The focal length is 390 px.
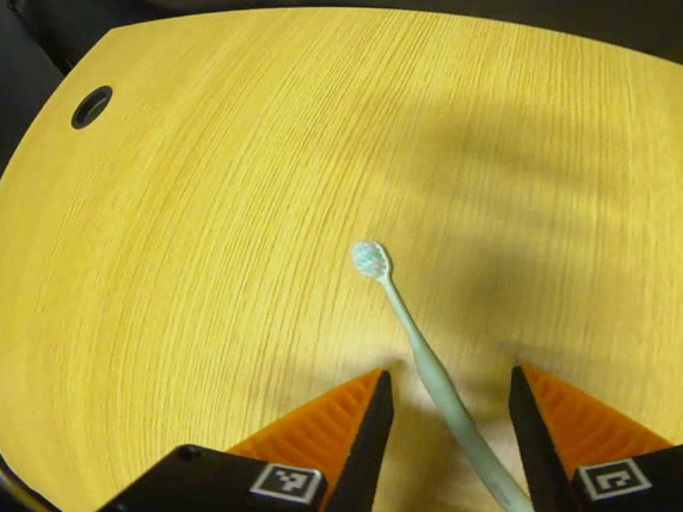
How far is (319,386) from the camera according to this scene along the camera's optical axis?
7.30 inches

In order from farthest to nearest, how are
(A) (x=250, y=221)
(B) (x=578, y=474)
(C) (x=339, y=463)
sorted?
(A) (x=250, y=221) > (C) (x=339, y=463) > (B) (x=578, y=474)

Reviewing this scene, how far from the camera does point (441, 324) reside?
0.179 m

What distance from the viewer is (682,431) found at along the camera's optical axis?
12.2 centimetres

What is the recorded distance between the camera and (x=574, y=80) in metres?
0.199

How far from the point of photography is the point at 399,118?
8.69 inches

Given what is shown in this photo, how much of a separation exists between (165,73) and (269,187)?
0.215 meters

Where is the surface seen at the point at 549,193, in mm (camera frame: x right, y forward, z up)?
(112, 182, 38)

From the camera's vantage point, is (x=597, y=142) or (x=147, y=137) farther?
(x=147, y=137)

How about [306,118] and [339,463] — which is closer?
[339,463]

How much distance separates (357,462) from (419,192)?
15.6 cm

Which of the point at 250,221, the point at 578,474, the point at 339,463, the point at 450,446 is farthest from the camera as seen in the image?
the point at 250,221

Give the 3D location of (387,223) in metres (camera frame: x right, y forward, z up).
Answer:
(0.024, 0.201, 0.019)

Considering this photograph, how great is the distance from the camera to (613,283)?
0.158m

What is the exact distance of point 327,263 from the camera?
20.3 cm

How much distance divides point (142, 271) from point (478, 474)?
23.5 centimetres

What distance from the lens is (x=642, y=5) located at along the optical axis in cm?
13.8

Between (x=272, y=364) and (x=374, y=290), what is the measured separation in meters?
0.071

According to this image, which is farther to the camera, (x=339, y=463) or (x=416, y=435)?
(x=416, y=435)

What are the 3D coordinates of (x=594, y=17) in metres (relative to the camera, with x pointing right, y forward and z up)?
(0.161, 0.170, 0.189)

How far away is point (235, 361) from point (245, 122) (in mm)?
176

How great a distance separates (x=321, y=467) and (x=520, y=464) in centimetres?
11.1

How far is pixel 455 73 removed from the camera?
223mm
